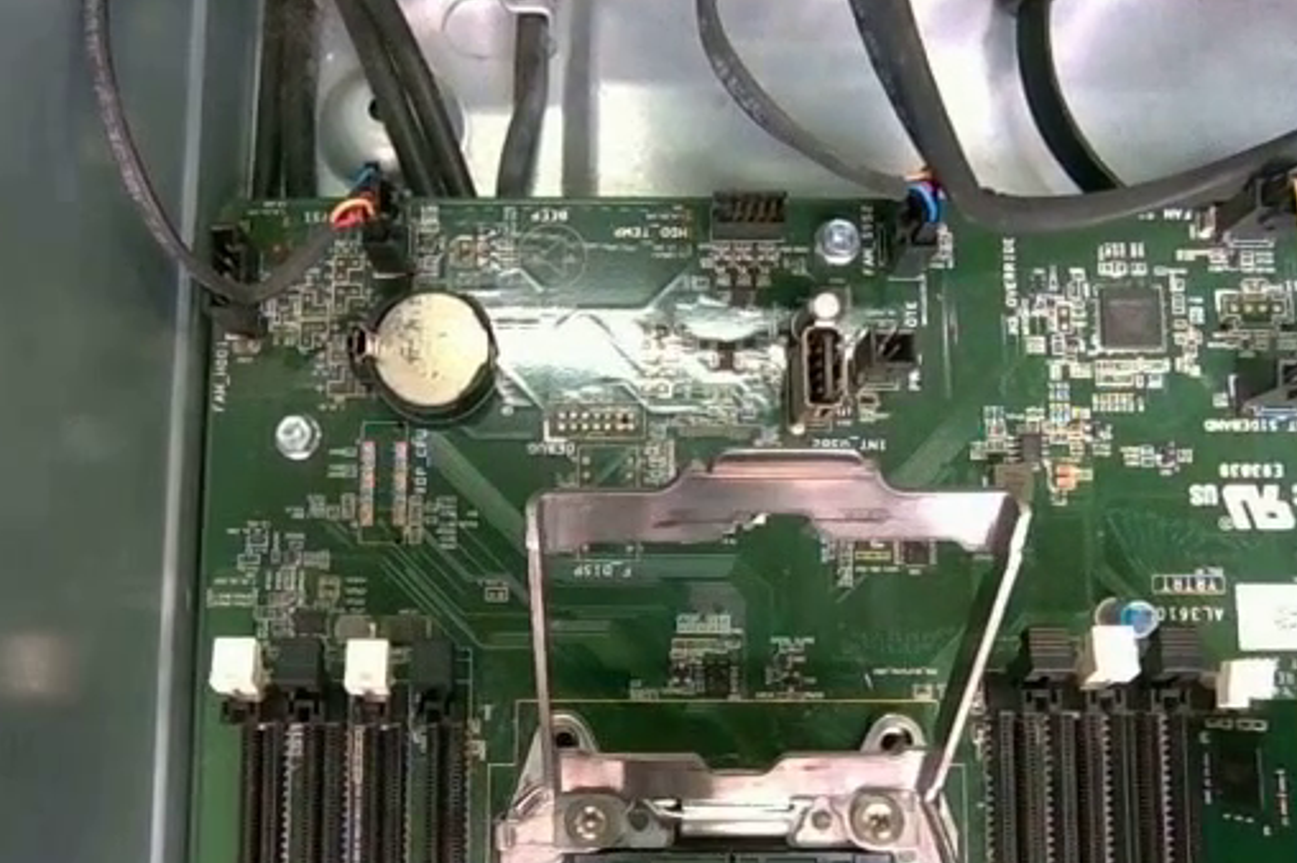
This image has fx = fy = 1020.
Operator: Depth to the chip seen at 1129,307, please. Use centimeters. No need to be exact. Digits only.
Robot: 18
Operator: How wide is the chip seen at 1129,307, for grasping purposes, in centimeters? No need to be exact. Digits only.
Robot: 1
